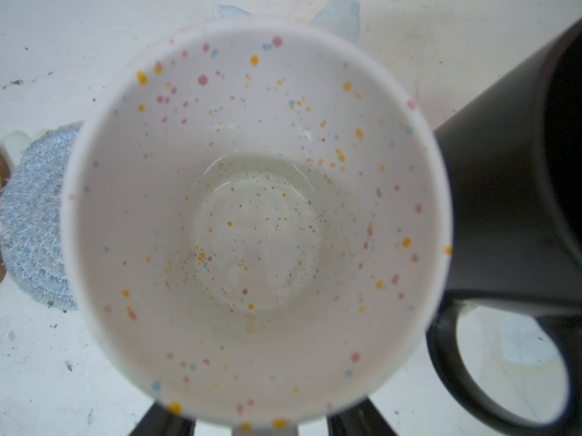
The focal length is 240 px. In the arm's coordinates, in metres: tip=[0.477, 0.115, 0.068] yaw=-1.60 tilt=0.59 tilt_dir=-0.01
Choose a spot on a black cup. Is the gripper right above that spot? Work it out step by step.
Black cup: at (523, 189)
Spot straight below the gripper: (259, 330)
Gap right in the picture ~ 0.064 m
Gap up in the picture ~ 0.054 m
Picture right, in the arm's axes = (cos(yaw), sin(yaw)) = (cos(-1.60), sin(-1.60)) = (-0.029, -1.000)
Picture up, in the arm's axes = (-sin(yaw), cos(yaw)) = (1.000, -0.029)
Move = gap right * picture right + gap up * picture up = 0.064 * (-0.029, -1.000) + 0.054 * (1.000, -0.029) = (0.052, -0.066) m
New position = tip + move = (0.477, 0.115) + (0.052, -0.066) = (0.529, 0.049) m
Length of the move = sqrt(0.052**2 + (-0.066)**2) = 0.084 m
Lined up (within 0.02 m)? 0.084 >= 0.02, so no
